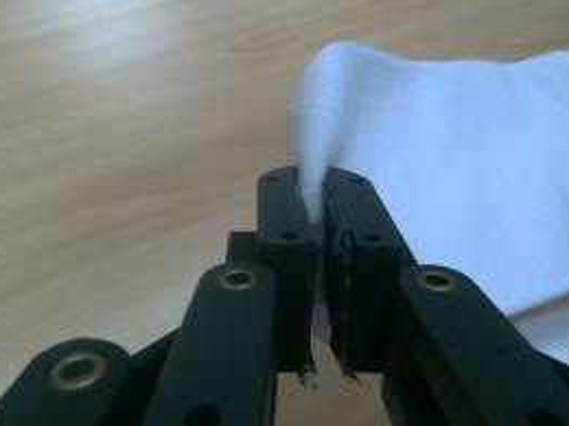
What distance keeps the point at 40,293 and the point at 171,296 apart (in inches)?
1.72

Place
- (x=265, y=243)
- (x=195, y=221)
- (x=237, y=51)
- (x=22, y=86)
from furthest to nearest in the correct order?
(x=237, y=51), (x=22, y=86), (x=195, y=221), (x=265, y=243)

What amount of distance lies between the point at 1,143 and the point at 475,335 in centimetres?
19.1

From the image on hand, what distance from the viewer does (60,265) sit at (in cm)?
16.4

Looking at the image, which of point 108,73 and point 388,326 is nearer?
point 388,326

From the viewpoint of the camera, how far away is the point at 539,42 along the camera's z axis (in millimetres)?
271

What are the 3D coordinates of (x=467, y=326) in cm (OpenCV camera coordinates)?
(2.5, 1.6, 6.6)

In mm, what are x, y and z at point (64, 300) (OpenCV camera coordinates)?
(-74, 30, 158)

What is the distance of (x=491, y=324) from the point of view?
66mm

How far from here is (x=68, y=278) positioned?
0.162 meters

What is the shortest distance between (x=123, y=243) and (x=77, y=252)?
0.052 feet

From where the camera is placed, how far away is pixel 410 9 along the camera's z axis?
27.0cm

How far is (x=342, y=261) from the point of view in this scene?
0.294ft

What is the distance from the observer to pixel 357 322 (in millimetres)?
85

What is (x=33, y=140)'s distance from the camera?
19.0 centimetres

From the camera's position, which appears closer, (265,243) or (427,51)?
(265,243)

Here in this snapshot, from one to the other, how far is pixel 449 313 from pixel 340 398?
3.81 inches

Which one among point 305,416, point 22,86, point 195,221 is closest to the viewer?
point 305,416

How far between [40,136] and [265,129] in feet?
0.304

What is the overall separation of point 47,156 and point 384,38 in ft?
0.578

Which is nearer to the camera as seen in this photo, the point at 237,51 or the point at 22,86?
the point at 22,86

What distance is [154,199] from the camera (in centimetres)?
18.3

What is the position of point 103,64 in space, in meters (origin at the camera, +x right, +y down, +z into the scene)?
(-0.083, -0.068, 0.217)
